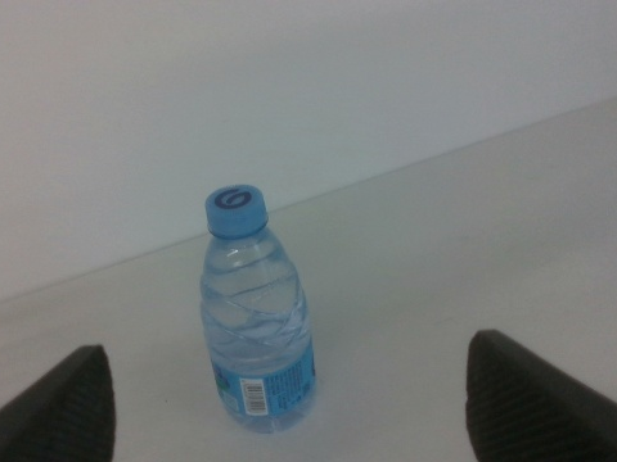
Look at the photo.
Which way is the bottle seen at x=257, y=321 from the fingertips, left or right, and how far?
0.014 m left.

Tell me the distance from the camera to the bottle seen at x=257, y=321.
0.319 m.

